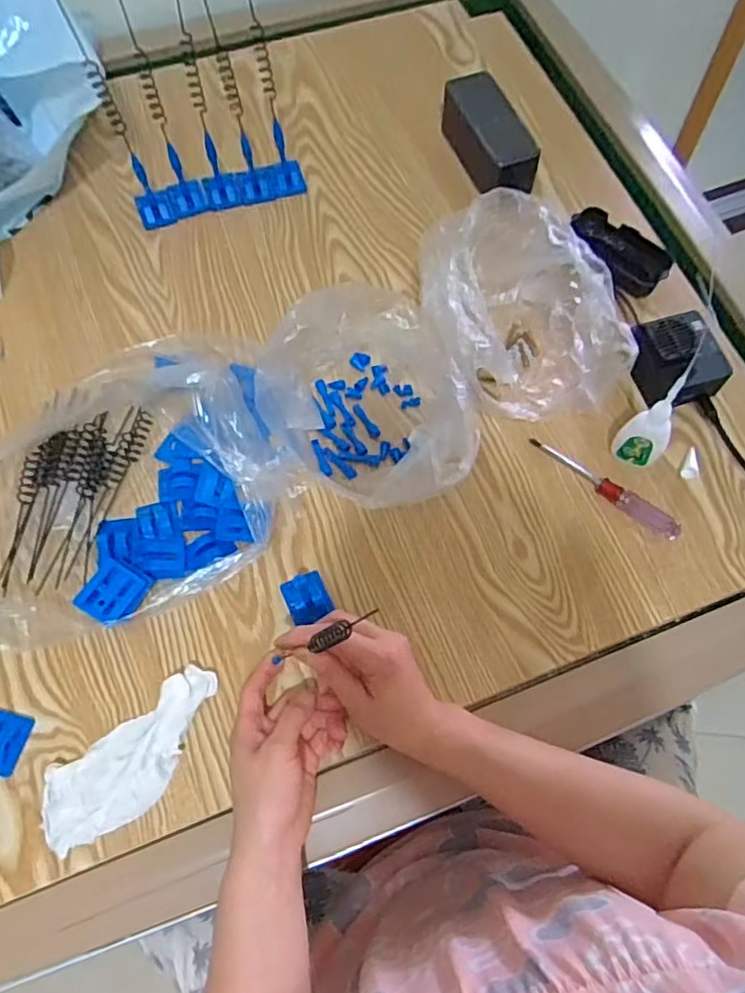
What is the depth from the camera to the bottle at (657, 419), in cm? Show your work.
Edges: (706, 334), (611, 452)
Real size across the view ≈ 12.3 cm
Apparent size = √((706 - 611)² + (452 - 334)²) = 151 px
Focal length ≈ 620 px
Depth = focal length · real size / apparent size = 620 · 12.3 / 151 = 50.5 cm
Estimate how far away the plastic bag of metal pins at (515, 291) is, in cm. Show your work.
Edges: (467, 207), (597, 409)
Real size across the view ≈ 21.2 cm
Apparent size = √((597 - 467)² + (409 - 207)²) = 240 px
Depth = focal length · real size / apparent size = 620 · 21.2 / 240 = 54.8 cm
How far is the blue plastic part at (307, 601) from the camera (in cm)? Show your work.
Edges: (295, 575), (317, 622)
Real size across the view ≈ 4.2 cm
Apparent size = √((317 - 295)² + (622 - 575)²) = 52 px
Depth = focal length · real size / apparent size = 620 · 4.2 / 52 = 50.1 cm
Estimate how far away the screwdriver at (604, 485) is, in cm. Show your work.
Edges: (531, 438), (678, 536)
Real size across the view ≈ 15.6 cm
Apparent size = √((678 - 531)² + (536 - 438)²) = 177 px
Depth = focal length · real size / apparent size = 620 · 15.6 / 177 = 54.6 cm
